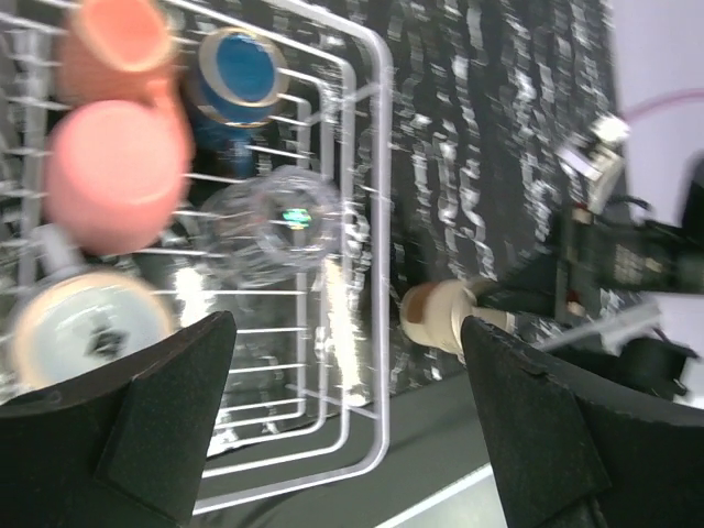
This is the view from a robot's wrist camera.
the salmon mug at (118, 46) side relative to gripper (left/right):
left
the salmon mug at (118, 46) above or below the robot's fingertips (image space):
above
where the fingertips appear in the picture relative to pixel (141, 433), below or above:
above
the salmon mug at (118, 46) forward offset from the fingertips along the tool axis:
14.5 centimetres
